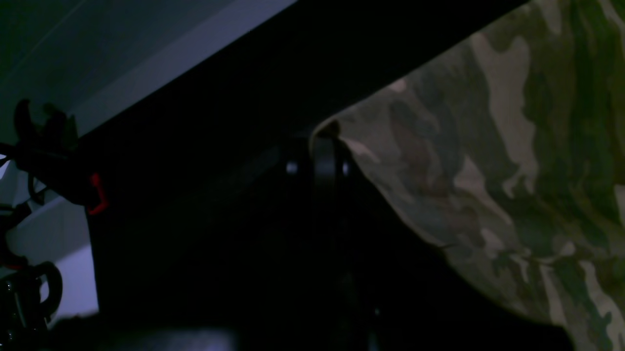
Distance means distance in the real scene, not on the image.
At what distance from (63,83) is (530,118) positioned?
595 mm

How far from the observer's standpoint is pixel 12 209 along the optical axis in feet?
1.40

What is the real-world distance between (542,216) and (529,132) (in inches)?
2.69

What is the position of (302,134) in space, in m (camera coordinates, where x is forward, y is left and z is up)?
(0.291, 0.017, 0.048)

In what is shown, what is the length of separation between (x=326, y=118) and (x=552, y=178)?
0.20m

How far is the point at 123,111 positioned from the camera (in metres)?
0.40

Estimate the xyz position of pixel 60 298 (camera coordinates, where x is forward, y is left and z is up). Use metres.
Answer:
(0.352, 0.347, -0.162)

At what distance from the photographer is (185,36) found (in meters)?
0.38

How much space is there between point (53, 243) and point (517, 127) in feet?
1.94

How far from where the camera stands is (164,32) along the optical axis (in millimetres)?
375

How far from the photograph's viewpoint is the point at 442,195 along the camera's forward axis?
0.23 metres

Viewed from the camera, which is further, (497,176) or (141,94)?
(141,94)

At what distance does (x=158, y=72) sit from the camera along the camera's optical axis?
38.2cm

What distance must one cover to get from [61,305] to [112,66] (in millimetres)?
344

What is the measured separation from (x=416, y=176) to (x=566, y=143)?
4.56 inches

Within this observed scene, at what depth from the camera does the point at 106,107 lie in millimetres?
407

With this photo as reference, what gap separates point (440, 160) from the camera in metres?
0.23

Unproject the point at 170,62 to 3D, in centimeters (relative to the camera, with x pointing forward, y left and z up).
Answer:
(37.7, 21.0, 16.7)

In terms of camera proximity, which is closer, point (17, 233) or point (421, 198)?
point (421, 198)

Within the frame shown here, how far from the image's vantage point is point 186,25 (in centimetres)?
37.5

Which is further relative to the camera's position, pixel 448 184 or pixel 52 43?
pixel 52 43
